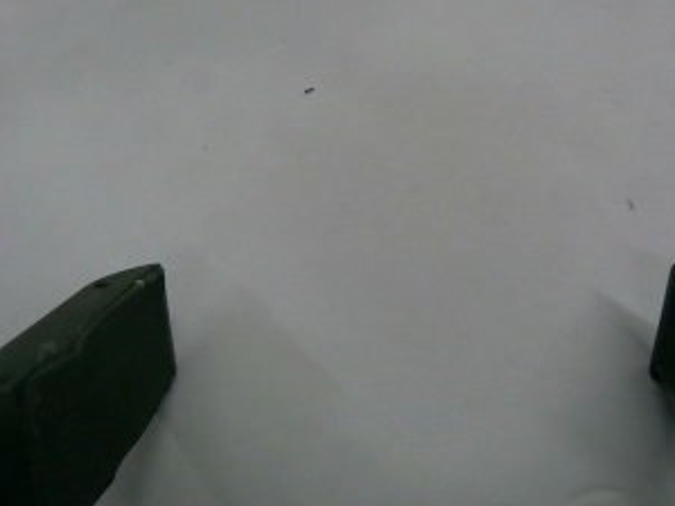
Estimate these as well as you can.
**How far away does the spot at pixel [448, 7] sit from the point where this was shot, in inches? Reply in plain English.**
The spot at pixel [448, 7] lies at roughly 5.5 inches from the camera.

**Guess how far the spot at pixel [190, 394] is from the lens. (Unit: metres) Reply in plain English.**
In camera coordinates, the spot at pixel [190, 394] has a depth of 0.095 metres.

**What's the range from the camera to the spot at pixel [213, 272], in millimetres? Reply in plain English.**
Seen from the camera, the spot at pixel [213, 272] lies at a depth of 107 millimetres.

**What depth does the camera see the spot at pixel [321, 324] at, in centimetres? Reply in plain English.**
The spot at pixel [321, 324] lies at roughly 10.0 centimetres from the camera.

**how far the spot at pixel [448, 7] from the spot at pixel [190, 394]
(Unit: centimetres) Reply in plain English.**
The spot at pixel [448, 7] and the spot at pixel [190, 394] sit about 12.4 centimetres from each other.

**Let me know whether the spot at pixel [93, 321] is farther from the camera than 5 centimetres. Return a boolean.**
true

